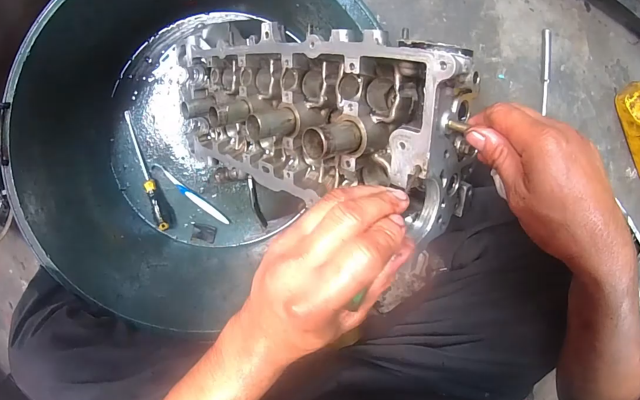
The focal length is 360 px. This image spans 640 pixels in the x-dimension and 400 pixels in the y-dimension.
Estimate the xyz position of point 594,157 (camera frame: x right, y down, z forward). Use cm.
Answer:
(18.2, -3.7, 19.1)

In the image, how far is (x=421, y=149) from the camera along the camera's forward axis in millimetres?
258

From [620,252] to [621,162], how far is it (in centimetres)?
75.6

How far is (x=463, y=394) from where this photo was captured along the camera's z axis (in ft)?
1.030

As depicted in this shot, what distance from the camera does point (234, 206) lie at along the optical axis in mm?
674

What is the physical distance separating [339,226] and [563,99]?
28.17 inches

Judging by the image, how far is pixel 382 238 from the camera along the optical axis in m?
0.200

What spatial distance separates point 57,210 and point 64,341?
0.927ft

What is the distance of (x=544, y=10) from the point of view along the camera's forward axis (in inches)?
23.37

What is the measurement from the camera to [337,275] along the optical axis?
0.187 metres

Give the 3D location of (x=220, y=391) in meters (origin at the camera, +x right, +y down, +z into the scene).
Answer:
(-0.076, 0.144, 0.241)

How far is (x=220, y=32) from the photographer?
509 mm

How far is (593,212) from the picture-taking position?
173 millimetres

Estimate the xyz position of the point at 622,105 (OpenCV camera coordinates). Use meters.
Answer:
(0.692, -0.256, 0.598)

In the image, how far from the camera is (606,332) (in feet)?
0.606
